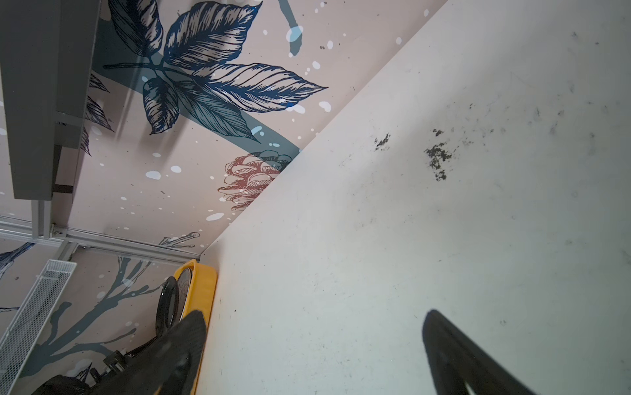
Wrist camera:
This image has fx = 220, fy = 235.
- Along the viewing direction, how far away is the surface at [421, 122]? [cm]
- 29.4 centimeters
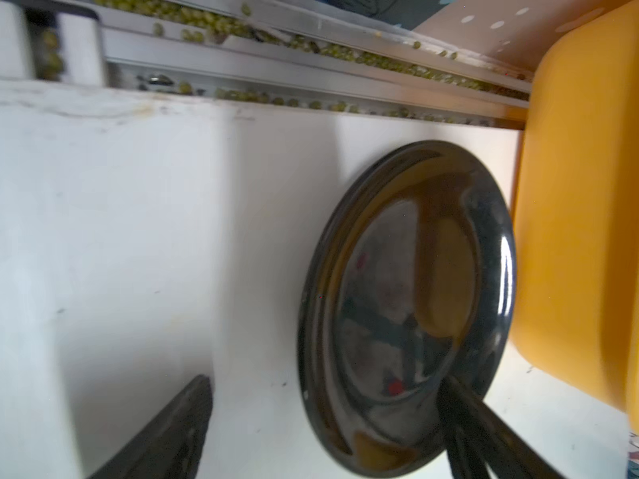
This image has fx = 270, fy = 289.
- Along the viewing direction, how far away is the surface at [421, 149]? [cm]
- 11.4 centimeters
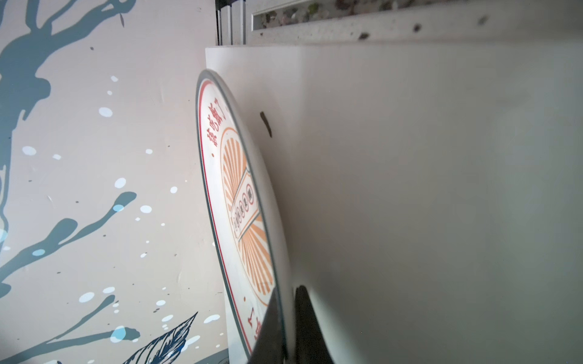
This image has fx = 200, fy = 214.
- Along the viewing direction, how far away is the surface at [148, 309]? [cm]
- 29.9 centimeters
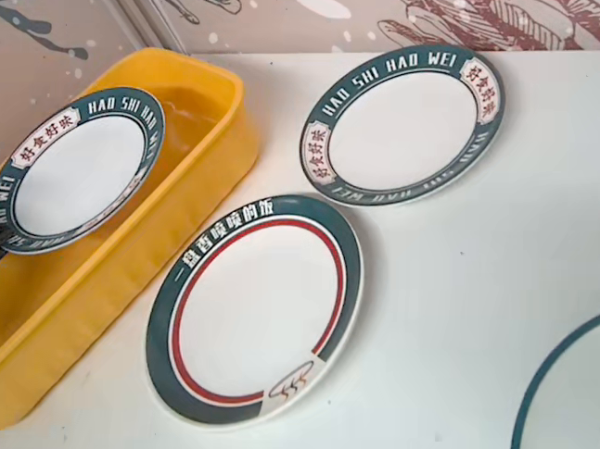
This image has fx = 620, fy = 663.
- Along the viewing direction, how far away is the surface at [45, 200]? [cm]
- 58.5 centimeters
